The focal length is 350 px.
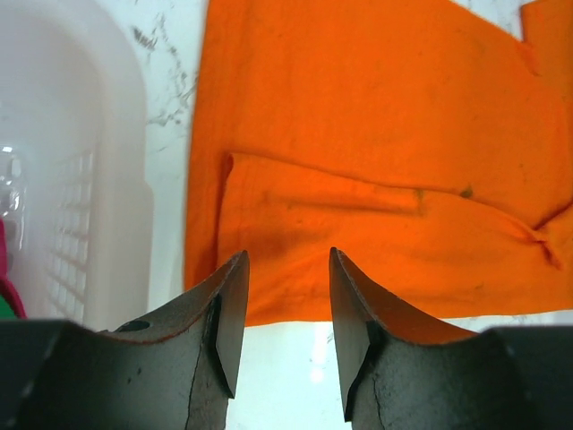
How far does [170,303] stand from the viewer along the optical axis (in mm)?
91

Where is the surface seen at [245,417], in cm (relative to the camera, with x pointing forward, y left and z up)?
(24.4, 3.2, -14.1)

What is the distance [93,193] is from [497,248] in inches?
15.19

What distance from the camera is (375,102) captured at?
11.67 inches

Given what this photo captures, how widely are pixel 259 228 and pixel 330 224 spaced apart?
0.205ft

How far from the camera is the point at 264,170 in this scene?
0.24 m

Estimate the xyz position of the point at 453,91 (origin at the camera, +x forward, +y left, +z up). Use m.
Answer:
(0.346, -0.161, 0.124)

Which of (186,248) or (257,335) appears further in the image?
(257,335)

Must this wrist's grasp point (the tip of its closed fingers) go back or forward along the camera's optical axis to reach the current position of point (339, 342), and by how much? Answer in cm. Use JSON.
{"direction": "back", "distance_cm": 3.3}

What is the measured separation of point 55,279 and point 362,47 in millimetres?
274

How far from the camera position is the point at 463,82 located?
13.92 inches

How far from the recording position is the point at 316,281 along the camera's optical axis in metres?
0.27

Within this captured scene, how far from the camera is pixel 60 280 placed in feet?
0.62

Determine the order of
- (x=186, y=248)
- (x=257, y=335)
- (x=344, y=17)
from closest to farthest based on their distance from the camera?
(x=186, y=248) → (x=257, y=335) → (x=344, y=17)

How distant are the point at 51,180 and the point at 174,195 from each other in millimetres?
65

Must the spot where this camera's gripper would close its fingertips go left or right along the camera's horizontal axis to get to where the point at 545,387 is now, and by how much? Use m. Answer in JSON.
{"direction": "right", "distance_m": 0.024}

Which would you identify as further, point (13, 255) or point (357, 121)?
point (357, 121)

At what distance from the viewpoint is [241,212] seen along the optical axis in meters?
0.23

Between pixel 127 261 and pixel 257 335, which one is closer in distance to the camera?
pixel 127 261

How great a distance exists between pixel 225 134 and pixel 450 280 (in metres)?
0.26

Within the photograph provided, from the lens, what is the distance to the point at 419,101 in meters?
0.32

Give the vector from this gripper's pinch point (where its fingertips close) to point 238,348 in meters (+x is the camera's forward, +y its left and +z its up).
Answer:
(-0.030, 0.016, -0.026)

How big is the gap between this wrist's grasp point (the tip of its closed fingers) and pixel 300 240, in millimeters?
110

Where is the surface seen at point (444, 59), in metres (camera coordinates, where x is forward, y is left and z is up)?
(0.339, -0.149, 0.153)

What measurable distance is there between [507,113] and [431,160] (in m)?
0.14

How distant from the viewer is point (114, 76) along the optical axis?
201 mm

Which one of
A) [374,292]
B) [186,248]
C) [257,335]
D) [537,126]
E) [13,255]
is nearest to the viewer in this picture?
[374,292]
